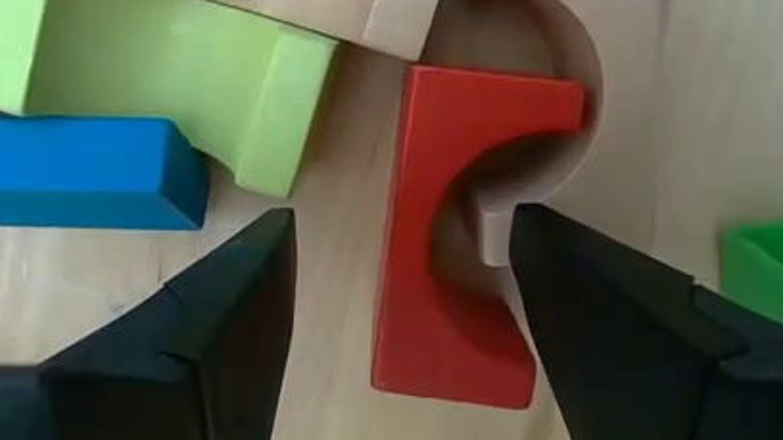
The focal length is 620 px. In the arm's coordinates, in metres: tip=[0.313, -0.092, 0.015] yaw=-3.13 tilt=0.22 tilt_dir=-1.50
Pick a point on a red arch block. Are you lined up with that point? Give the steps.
Red arch block: at (451, 356)
Going straight down, the gripper lands at: (402, 243)
Gap right in the picture ≈ 0.008 m
Gap up in the picture ≈ -0.016 m
Picture right, in the arm's axes = (cos(yaw), sin(yaw)) = (cos(-3.13), sin(-3.13)) = (-1.000, -0.012)
Picture up, in the arm's axes = (-sin(yaw), cos(yaw)) = (0.012, -1.000)
Move = gap right × picture right + gap up × picture up = 0.008 × (-1.000, -0.012) + (-0.016) × (0.012, -1.000) = (-0.008, 0.016) m
Goal = tip + move = (0.313, -0.092) + (-0.008, 0.016) = (0.305, -0.076) m
Distance to move = √((-0.008)² + 0.016²) = 0.018 m
Lined up (within 0.02 m)? 0.018 < 0.02, so yes
